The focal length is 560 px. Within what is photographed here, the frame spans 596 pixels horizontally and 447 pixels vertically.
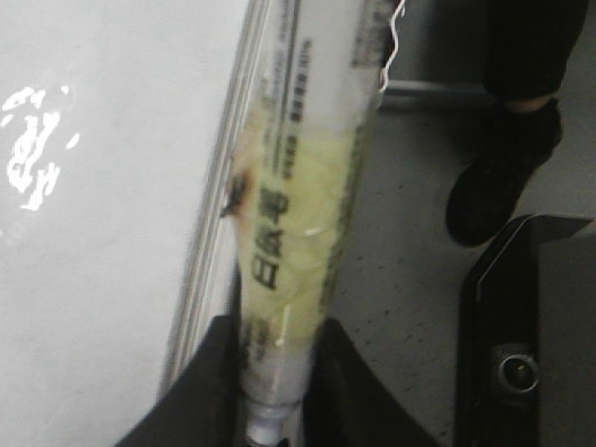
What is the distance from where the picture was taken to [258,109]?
3.22 inches

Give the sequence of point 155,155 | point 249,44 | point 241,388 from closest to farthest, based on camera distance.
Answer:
point 241,388, point 155,155, point 249,44

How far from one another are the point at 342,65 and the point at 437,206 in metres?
1.02

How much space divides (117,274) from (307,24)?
0.419 feet

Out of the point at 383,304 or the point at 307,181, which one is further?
the point at 383,304

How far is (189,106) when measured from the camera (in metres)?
0.20

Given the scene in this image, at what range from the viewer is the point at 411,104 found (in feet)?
3.69

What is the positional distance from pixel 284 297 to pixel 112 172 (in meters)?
0.11

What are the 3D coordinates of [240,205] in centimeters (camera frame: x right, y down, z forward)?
(-1.0, -0.3, 9.4)

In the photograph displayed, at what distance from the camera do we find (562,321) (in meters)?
0.75

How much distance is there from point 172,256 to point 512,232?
0.86 m

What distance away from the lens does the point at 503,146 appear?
1.01m

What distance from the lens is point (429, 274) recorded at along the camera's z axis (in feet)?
3.36

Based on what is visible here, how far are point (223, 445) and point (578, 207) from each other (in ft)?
3.61

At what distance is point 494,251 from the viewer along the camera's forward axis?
95.4 centimetres

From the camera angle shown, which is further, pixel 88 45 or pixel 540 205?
pixel 540 205

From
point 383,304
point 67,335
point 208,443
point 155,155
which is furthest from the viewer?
point 383,304

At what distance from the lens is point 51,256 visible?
0.537 feet

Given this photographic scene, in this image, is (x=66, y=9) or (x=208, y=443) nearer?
(x=208, y=443)

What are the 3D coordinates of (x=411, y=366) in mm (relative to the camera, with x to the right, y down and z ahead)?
(194, 244, 983)

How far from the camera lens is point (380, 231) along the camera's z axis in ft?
3.47

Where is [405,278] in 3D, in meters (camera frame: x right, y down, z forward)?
(0.195, 0.100, 1.027)
